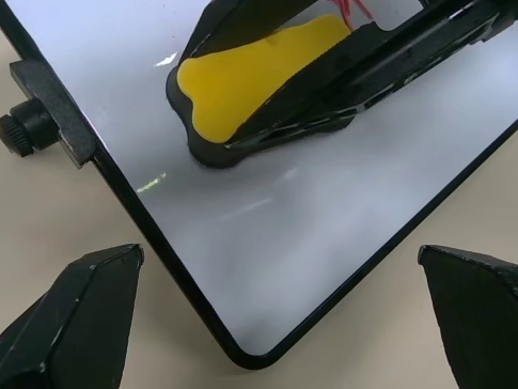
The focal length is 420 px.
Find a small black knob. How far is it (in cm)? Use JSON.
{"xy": [27, 129], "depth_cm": 11.0}
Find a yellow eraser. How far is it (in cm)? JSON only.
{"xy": [229, 82], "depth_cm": 12.5}
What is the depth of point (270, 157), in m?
0.14
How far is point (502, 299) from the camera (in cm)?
7.4
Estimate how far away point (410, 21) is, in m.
0.11
